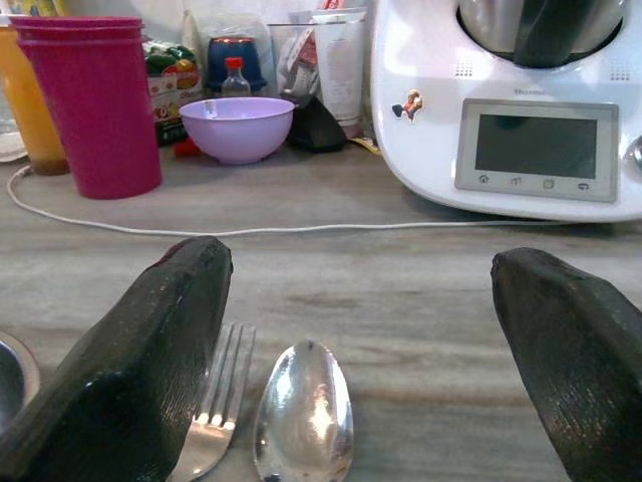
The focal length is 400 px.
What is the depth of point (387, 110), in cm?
37.4
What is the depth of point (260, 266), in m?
0.30
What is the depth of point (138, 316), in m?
0.06
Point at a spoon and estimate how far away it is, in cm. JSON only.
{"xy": [302, 412], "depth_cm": 16.7}
